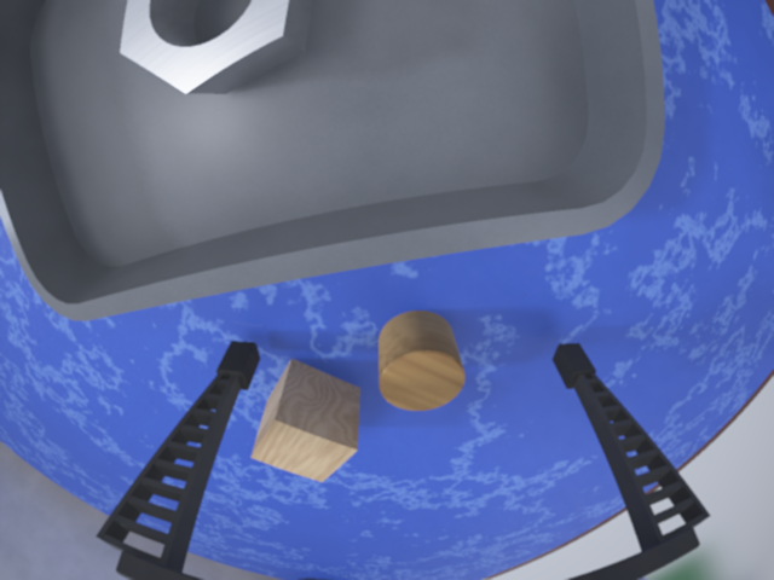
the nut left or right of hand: left
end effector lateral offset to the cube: left by 3.2 centimeters
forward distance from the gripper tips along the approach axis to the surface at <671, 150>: 1.1 centimeters
